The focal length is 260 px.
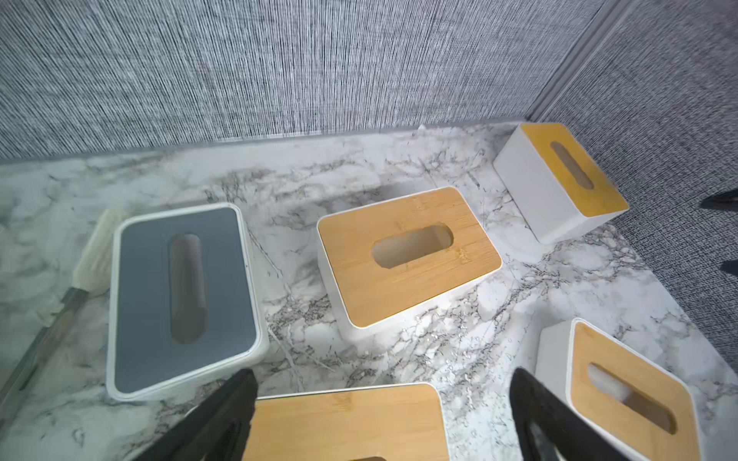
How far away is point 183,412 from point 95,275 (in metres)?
0.172

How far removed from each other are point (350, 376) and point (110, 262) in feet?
1.001

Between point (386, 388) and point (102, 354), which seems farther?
point (102, 354)

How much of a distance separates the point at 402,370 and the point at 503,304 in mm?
193

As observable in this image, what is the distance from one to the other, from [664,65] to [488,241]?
54.5 centimetres

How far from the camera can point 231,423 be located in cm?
8.0

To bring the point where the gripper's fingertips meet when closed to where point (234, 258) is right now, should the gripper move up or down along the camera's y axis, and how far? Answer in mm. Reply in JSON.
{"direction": "up", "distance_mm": 25}

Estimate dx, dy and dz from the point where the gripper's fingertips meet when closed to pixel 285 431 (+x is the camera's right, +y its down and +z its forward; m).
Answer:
(-0.072, 0.093, 0.104)

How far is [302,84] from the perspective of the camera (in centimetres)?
44.7

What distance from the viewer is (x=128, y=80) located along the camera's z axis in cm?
35.8

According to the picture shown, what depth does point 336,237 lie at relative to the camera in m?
0.287

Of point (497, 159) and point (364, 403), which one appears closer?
point (364, 403)

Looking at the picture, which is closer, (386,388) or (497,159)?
(386,388)

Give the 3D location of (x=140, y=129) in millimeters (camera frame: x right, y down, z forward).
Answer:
(-372, -156, 404)

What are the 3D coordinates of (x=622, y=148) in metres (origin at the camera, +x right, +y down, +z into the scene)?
(0.549, -0.184, 0.575)

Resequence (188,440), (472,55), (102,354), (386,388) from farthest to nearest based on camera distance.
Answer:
(472,55)
(102,354)
(386,388)
(188,440)

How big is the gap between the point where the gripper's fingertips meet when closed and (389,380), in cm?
25.4

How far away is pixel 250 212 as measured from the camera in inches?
15.14

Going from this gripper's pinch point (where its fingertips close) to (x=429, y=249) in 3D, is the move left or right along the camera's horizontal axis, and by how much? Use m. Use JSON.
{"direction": "right", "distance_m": 0.069}

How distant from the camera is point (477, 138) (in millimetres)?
602

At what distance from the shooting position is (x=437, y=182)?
1.640 feet

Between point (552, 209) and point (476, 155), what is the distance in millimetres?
190

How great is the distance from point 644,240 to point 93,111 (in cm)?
104.4

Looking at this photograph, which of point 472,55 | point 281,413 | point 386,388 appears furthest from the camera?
point 472,55

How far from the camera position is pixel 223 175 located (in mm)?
404

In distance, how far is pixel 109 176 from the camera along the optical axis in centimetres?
35.9

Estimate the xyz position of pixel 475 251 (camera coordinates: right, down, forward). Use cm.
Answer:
(12.3, 1.8, 32.0)
